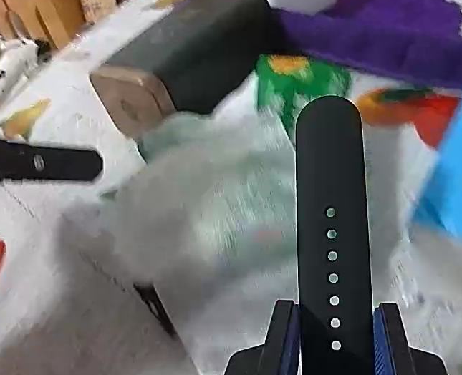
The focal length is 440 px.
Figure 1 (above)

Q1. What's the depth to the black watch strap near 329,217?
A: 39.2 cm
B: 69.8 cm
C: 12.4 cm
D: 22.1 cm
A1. C

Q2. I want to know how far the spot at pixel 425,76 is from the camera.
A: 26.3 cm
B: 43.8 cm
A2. A

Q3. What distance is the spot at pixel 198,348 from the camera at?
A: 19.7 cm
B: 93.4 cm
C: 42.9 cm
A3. A

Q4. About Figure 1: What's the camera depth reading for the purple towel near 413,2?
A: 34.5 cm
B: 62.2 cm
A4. A

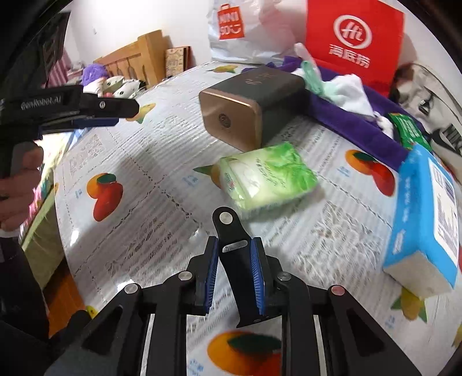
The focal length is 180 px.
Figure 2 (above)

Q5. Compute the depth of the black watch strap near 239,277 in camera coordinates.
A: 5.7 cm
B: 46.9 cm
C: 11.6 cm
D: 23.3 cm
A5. C

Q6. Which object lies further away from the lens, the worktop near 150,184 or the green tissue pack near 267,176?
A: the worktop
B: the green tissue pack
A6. A

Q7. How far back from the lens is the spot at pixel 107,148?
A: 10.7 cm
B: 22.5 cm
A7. B

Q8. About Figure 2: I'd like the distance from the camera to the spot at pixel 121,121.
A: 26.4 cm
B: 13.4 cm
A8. A

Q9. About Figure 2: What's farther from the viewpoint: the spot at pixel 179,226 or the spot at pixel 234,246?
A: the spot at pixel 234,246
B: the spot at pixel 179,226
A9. B

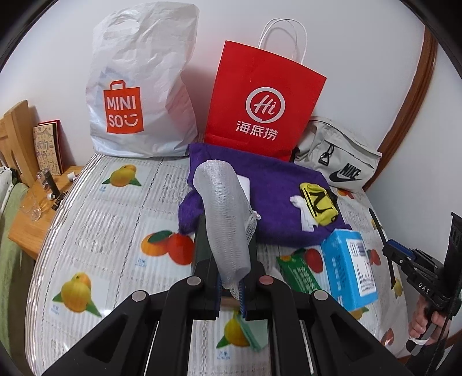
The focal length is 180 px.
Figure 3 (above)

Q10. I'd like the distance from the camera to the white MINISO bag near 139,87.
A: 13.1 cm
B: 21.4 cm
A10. B

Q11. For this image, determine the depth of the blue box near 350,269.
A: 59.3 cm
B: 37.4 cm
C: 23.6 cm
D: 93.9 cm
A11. C

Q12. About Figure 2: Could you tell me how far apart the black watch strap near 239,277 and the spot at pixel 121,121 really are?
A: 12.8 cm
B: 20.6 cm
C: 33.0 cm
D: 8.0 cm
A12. C

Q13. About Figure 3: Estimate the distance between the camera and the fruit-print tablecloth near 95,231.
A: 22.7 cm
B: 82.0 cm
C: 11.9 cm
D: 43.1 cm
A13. A

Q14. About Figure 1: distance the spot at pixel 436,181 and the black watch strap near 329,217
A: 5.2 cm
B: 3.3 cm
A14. A

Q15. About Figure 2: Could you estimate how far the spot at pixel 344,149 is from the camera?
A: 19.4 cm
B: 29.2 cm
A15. A

